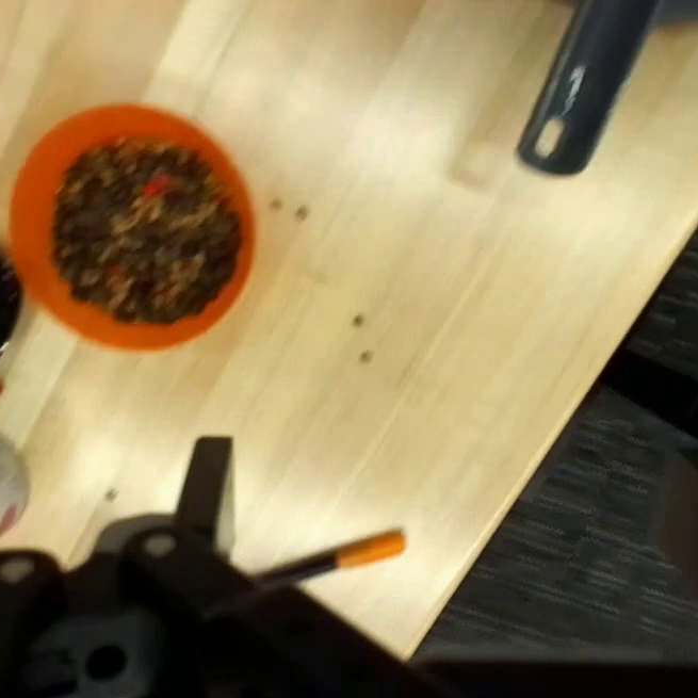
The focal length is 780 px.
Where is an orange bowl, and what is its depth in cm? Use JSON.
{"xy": [124, 120], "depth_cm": 38.6}
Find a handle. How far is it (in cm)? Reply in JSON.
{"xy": [612, 46], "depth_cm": 32.4}
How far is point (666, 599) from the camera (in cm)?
156.0
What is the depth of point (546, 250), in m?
0.433
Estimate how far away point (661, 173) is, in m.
0.424
